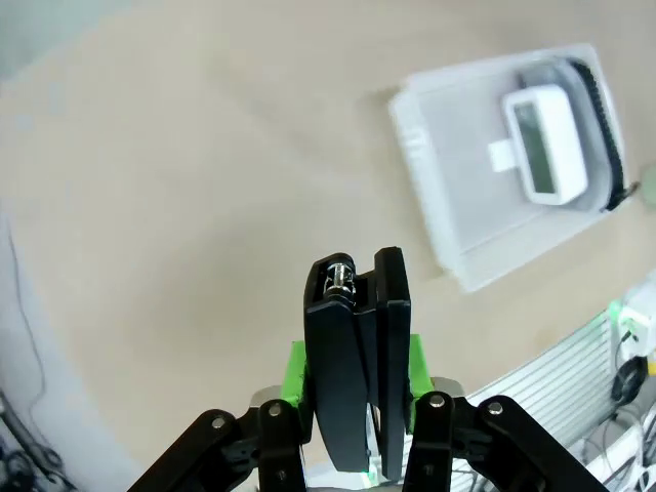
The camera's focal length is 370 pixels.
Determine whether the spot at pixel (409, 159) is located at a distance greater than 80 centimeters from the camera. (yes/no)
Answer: No.
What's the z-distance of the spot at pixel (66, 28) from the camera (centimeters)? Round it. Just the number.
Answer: 28
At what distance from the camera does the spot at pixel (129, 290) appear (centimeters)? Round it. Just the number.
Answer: 36
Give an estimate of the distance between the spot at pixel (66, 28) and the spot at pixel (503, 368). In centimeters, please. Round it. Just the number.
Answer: 72
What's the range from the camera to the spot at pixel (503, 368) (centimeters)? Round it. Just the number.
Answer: 48
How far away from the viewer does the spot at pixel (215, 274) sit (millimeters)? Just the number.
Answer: 373
